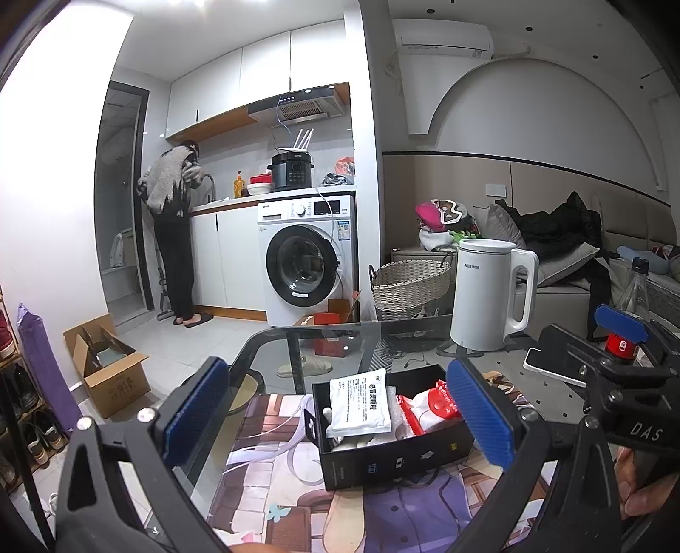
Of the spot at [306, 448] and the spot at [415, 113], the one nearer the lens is the spot at [306, 448].
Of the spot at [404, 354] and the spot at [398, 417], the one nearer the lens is the spot at [398, 417].
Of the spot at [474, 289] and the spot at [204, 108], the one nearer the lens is the spot at [474, 289].
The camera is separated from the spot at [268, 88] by 153.9 cm.
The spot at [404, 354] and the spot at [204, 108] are 244.0 cm apart.
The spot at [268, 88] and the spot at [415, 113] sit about 115.3 cm from each other.
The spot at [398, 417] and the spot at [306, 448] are 13.0 cm apart.
